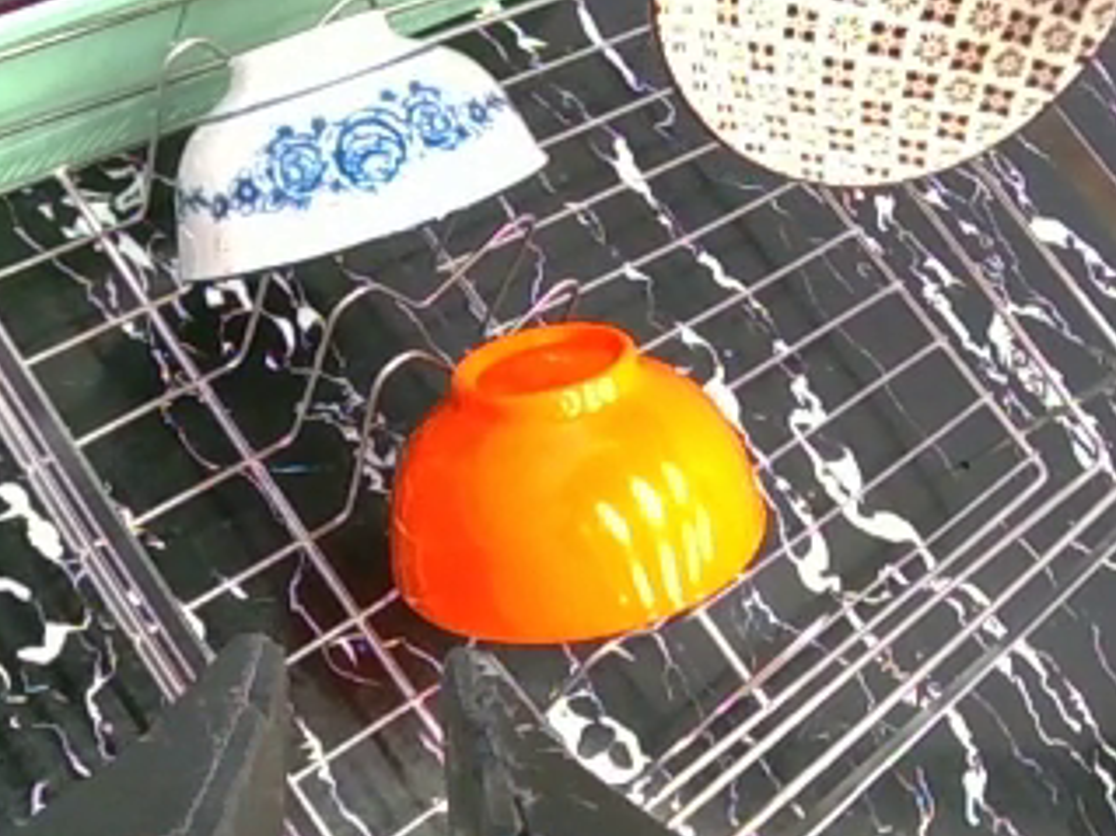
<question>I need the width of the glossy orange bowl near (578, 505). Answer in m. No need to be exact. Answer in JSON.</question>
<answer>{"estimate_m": 0.10}</answer>
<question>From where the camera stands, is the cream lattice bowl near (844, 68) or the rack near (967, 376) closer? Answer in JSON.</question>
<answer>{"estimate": "cream lattice bowl"}</answer>
